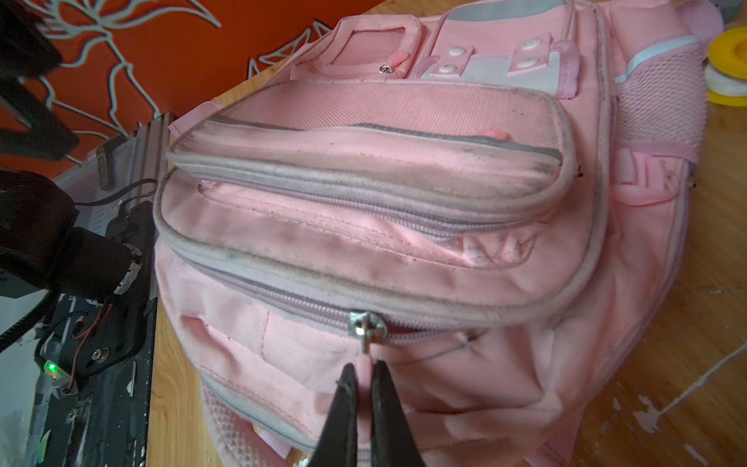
Operator: Would moving the gripper 8 cm in its pointing direction leave it still before the pale pink fabric backpack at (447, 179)?
Robot: no
Operator: Relative to the gripper, is the pale pink fabric backpack on the left?
Robot: no
Operator: Quick one: in the hand's frame, is the pale pink fabric backpack up or down from the tool line, and how far? Measure in cm.
Robot: up 5.6 cm
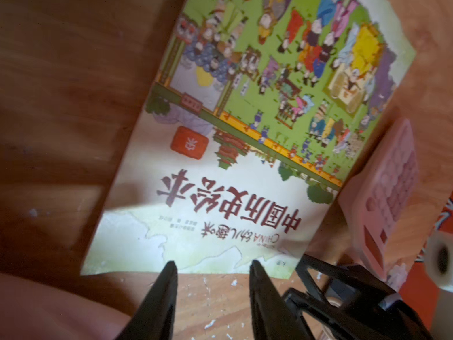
Operator: Would moving the gripper 5 cm in its pointing direction leave it still before the pink calculator?
Robot: yes
Operator: Relative to the gripper, is the pink calculator on the left?
Robot: no
Operator: Quick one: in the hand's frame, is the book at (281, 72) up or down from the tool line, and how far? Measure in cm.
Robot: up 7.9 cm
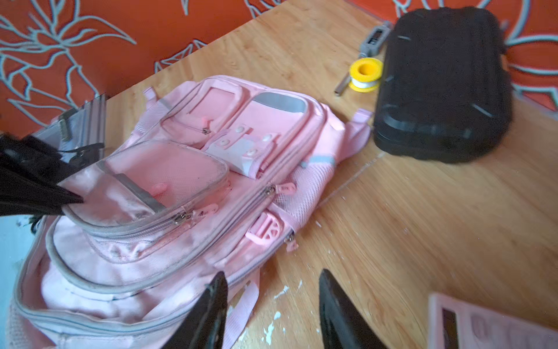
Operator: Would moving the gripper 2 cm in its pointing direction leave it still before the pink calculator?
Robot: yes
Operator: Relative to the gripper, is the bag at (208, 189) on the left?
Robot: yes
Operator: Quick one: in the hand's frame, is the pink calculator up or down from the tool line, and how far? Measure in cm.
Robot: down 12.2 cm
